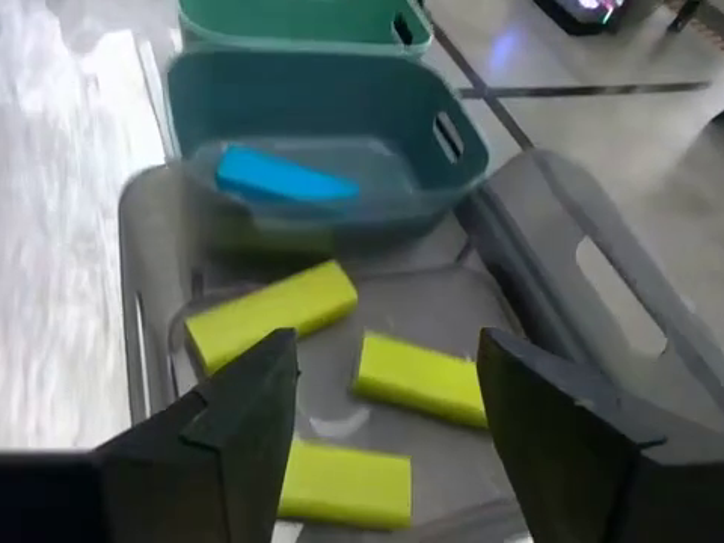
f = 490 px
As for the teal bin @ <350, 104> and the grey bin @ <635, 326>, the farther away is the teal bin.
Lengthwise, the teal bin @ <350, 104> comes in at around 171 mm.
